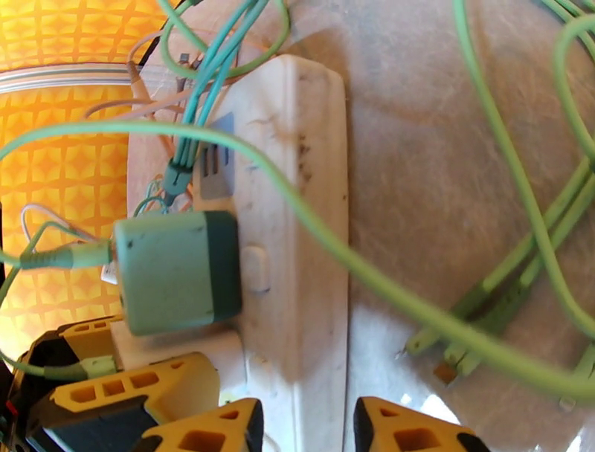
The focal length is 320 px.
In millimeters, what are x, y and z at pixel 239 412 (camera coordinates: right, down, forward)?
(-19, 47, 75)

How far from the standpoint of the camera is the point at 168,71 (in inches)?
10.73

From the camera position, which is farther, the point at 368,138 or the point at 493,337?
the point at 368,138

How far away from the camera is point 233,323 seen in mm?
122

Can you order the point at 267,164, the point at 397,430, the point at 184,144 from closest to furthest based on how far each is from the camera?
the point at 397,430 → the point at 267,164 → the point at 184,144

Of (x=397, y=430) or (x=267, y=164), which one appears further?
(x=267, y=164)

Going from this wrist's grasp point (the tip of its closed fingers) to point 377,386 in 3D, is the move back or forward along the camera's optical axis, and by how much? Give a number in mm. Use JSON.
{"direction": "forward", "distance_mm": 20}

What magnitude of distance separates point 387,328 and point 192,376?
0.231 feet

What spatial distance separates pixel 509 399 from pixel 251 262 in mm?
97

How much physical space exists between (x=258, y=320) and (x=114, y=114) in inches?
22.49

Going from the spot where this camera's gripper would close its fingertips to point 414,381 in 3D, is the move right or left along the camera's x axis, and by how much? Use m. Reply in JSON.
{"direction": "right", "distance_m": 0.035}

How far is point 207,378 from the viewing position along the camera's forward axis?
104 millimetres

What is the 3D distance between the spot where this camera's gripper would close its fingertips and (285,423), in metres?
0.03

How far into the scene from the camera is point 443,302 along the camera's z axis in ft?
0.29

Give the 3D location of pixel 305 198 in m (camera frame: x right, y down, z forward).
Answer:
(-0.001, -0.013, 0.092)

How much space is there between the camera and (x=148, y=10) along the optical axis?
0.28 metres

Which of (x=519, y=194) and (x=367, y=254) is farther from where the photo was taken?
(x=367, y=254)

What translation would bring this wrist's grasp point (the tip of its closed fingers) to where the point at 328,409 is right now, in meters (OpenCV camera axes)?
(0.005, 0.013, 0.015)

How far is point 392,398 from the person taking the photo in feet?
0.34

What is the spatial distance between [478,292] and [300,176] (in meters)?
0.06

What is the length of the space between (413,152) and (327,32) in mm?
69

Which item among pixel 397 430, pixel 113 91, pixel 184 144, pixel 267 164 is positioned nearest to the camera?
pixel 397 430

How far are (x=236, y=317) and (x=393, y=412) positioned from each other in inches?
2.74

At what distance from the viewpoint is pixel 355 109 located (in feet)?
0.35

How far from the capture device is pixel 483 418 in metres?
0.08

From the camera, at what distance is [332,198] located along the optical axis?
9.9 cm

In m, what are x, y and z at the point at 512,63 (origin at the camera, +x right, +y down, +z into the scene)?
(0.057, -0.050, 0.061)
